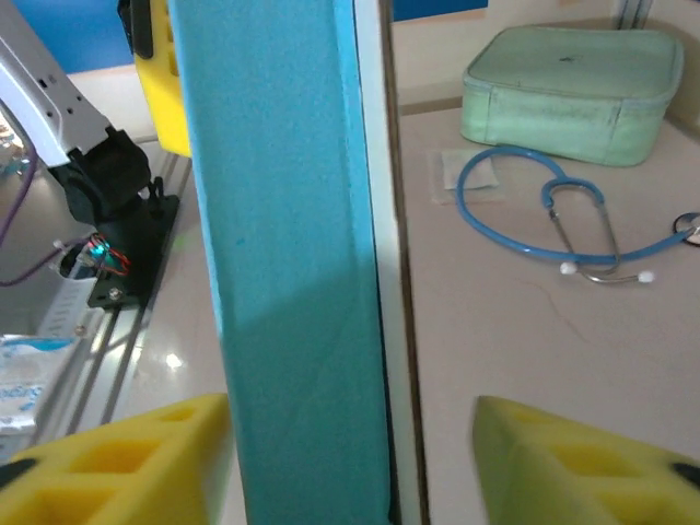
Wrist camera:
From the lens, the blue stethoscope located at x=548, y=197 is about 0.516 meters away.
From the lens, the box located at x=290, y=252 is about 0.072 meters away.
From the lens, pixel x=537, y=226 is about 0.492 meters away.
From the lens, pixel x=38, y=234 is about 0.602 meters away.
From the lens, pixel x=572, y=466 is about 0.071 meters away.
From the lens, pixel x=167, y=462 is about 0.064 meters away.
